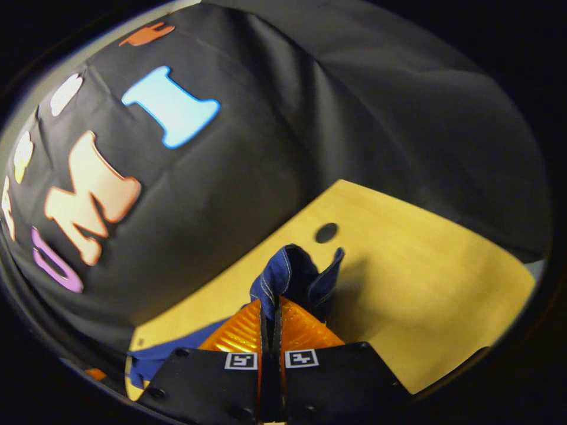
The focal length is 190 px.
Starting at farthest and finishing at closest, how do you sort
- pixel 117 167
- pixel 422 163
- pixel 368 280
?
pixel 422 163, pixel 117 167, pixel 368 280

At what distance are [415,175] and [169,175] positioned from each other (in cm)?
78.3

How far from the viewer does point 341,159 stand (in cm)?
56.2

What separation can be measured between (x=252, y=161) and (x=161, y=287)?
531 millimetres

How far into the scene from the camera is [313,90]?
47.8cm

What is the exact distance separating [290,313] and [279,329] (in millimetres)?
18

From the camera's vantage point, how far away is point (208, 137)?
0.42 metres

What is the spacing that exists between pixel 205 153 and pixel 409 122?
1.986 feet

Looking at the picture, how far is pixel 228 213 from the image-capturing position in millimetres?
493

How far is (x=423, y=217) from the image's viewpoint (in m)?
0.25

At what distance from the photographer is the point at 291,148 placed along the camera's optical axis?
1.664 feet

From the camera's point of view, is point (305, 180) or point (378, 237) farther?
point (305, 180)

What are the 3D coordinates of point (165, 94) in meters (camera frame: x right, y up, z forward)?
(-0.319, 0.383, 0.346)

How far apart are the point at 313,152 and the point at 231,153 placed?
0.797ft

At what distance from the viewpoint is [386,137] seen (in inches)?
20.91

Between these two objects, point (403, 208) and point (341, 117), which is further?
point (341, 117)

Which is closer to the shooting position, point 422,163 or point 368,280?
point 368,280

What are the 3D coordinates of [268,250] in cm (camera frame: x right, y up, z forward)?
(-3.6, -10.6, 45.5)

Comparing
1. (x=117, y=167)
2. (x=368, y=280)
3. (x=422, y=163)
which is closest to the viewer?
(x=368, y=280)

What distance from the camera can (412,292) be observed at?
170mm

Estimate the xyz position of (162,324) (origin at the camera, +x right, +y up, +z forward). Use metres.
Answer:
(-0.388, -0.419, 0.416)

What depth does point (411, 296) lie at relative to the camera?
167 mm

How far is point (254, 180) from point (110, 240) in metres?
0.49
